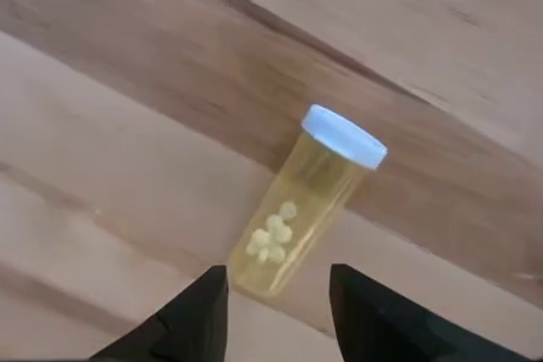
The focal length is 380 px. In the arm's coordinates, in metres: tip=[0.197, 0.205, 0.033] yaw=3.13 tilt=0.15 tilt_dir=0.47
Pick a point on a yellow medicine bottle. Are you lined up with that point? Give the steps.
Yellow medicine bottle: at (306, 202)
Spot straight below the gripper: (289, 220)
Offset right in the picture ≈ 0.006 m
Offset up in the picture ≈ 0.008 m
Picture right, in the arm's axes = (cos(yaw), sin(yaw)) = (cos(3.13), sin(3.13)) = (-1.000, 0.012)
Picture up, in the arm's axes = (-sin(yaw), cos(yaw)) = (-0.012, -1.000)
Move = offset right · picture right + offset up · picture up = 0.006 · (-1.000, 0.012) + 0.008 · (-0.012, -1.000) = (-0.006, -0.008) m
New position = tip + move = (0.197, 0.205) + (-0.006, -0.008) = (0.191, 0.197) m
Distance to move = √((-0.006)² + (-0.008)²) = 0.010 m
Lined up (within 0.02 m)? 0.010 < 0.02, so yes
